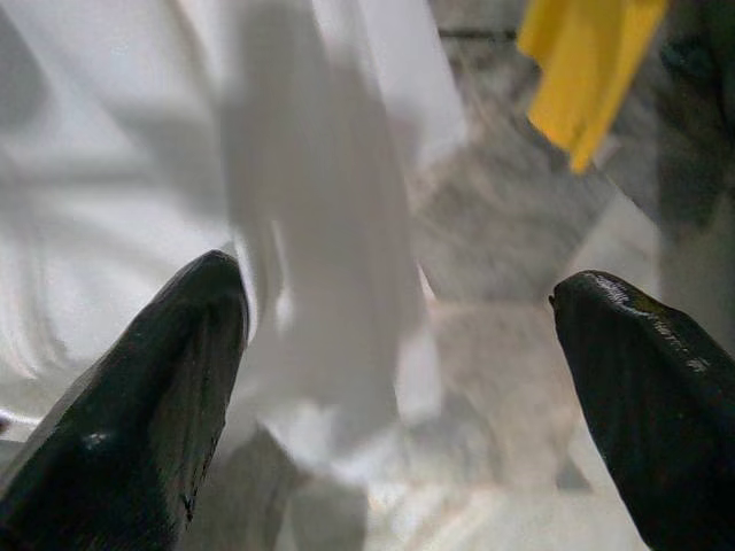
The range from the camera to the spot at [518, 495] is 71.8 centimeters.
Comparing the spot at [459, 201] with the spot at [430, 436], the object at greater depth is the spot at [459, 201].
The spot at [457, 480] has a depth from the camera of 73.4 centimeters.
The distance between the lens and the spot at [703, 226] is 91.4 centimeters.
From the viewpoint, the spot at [476, 309] is farther than the spot at [527, 526] by approximately 17.9 centimeters.
The estimated distance from the spot at [430, 436] to the spot at [459, 201] is 49.0 centimeters.
Going straight from the spot at [476, 309] to the spot at [518, 495] covers 31.9 centimeters.
